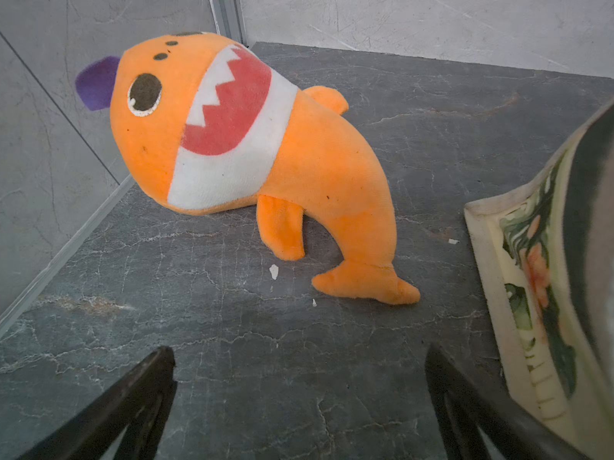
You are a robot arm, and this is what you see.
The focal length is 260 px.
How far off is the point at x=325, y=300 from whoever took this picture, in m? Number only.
0.164

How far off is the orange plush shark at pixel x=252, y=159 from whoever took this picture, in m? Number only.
0.147

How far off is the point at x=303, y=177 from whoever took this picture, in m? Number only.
0.155

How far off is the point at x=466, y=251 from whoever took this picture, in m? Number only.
0.180

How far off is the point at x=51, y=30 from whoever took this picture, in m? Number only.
0.193

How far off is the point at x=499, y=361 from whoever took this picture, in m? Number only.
0.145

